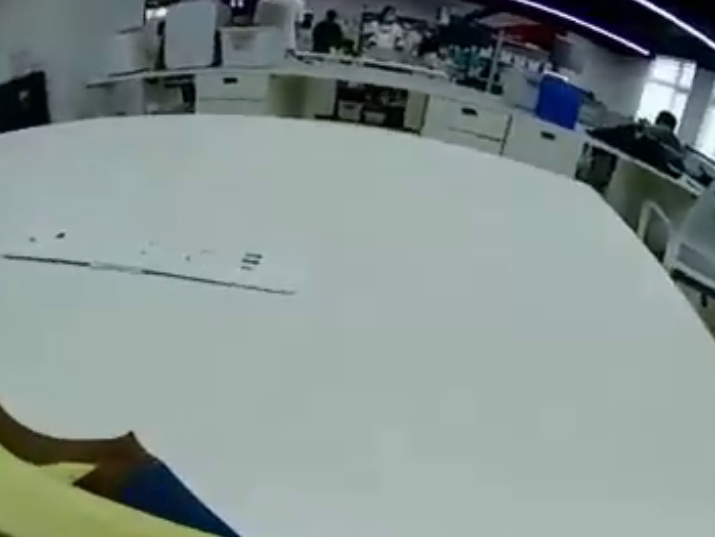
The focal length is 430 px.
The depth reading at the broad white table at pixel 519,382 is 25.2cm.
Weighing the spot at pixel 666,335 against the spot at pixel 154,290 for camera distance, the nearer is the spot at pixel 154,290.
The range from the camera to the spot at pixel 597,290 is 39.3cm.
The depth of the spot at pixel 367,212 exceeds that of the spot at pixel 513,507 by 27.6cm.
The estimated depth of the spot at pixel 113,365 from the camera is 21.6cm.
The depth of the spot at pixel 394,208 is 46.9cm.
